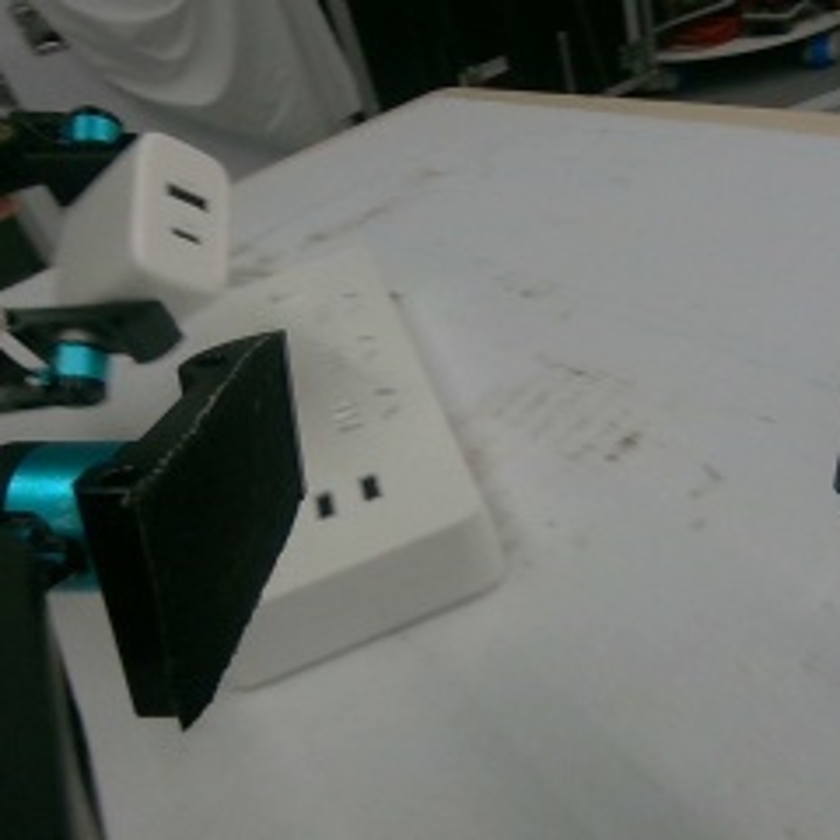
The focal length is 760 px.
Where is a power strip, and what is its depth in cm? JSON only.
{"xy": [383, 509], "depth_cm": 21.5}
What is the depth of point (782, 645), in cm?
18.7
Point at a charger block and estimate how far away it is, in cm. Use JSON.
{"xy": [145, 218], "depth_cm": 20.1}
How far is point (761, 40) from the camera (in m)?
2.477
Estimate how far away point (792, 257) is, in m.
0.330
